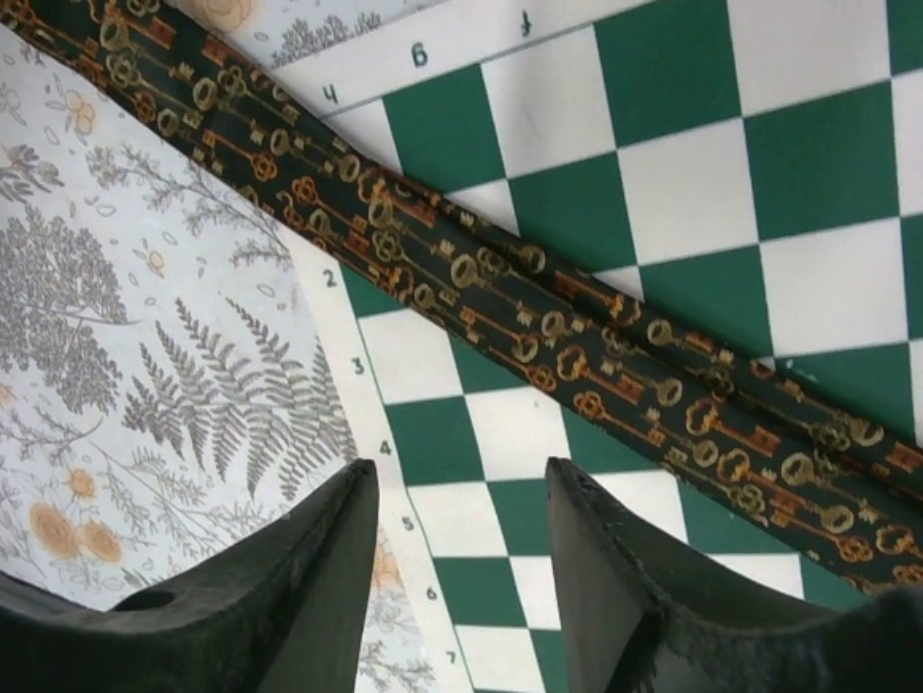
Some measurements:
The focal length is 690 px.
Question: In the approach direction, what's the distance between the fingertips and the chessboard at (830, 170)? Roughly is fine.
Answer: About 0.09 metres.

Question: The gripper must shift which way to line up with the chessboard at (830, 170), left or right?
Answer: Right.

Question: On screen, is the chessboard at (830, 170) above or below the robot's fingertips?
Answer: Above.

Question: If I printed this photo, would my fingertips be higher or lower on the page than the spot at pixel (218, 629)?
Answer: Higher.

